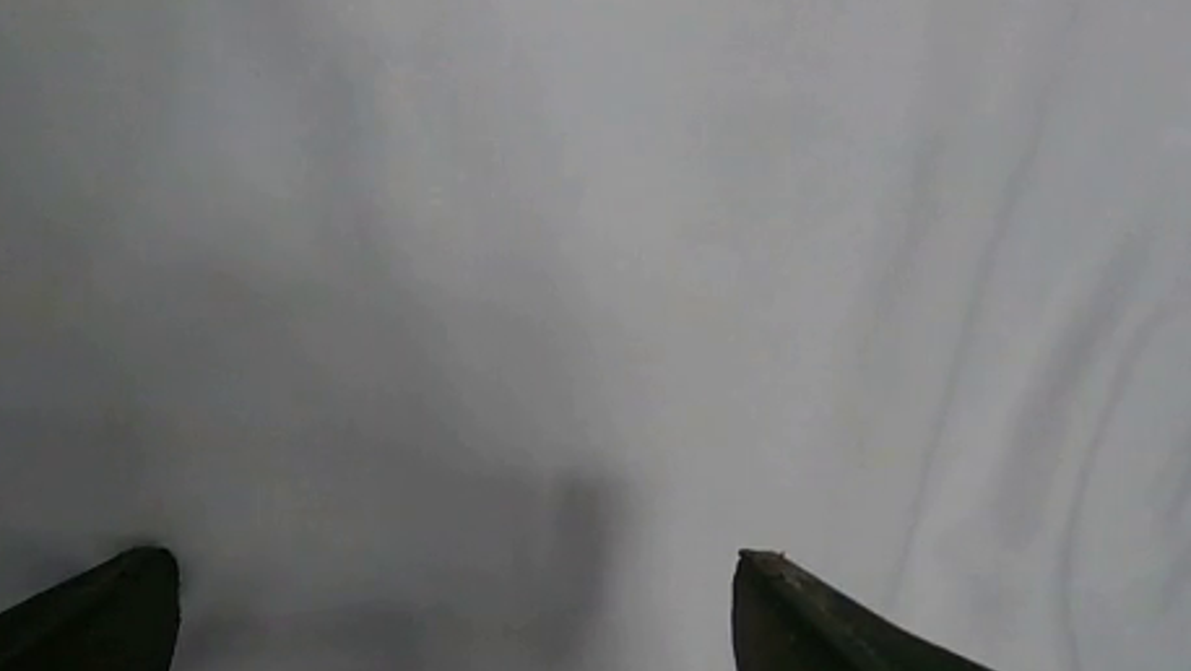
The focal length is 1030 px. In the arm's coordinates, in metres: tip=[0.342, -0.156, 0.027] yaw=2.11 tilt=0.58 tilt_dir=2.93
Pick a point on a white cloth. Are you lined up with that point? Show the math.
White cloth: at (461, 227)
Spot straight below the gripper: (406, 521)
Offset right in the picture ≈ 0.009 m
Offset up in the picture ≈ 0.047 m
Picture right, in the arm's axes = (cos(yaw), sin(yaw)) = (cos(2.11), sin(2.11)) = (-0.513, 0.858)
Picture up, in the arm's axes = (-sin(yaw), cos(yaw)) = (-0.858, -0.513)
Move = offset right * picture right + offset up * picture up = 0.009 * (-0.513, 0.858) + 0.047 * (-0.858, -0.513) = (-0.045, -0.016) m
Goal = tip + move = (0.342, -0.156) + (-0.045, -0.016) = (0.297, -0.172) m
Length of the move = sqrt((-0.045)^2 + (-0.016)^2) = 0.048 m
Lined up (within 0.02 m)? 0.048 >= 0.02, so no
